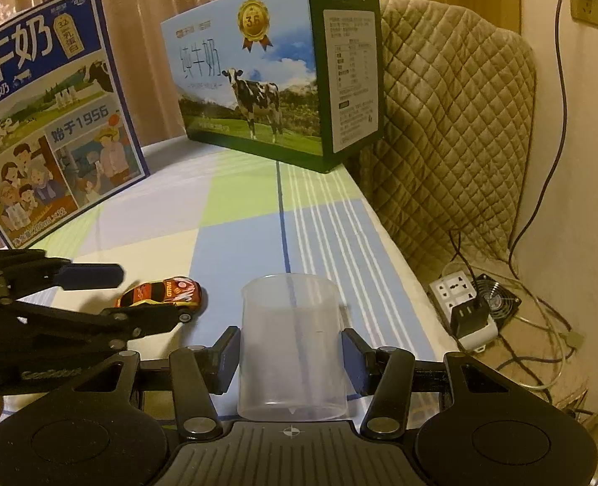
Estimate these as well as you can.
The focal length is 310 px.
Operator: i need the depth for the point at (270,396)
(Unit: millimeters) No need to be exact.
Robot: 108 mm
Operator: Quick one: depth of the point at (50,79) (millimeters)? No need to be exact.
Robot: 234 mm
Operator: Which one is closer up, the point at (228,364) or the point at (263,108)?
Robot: the point at (228,364)
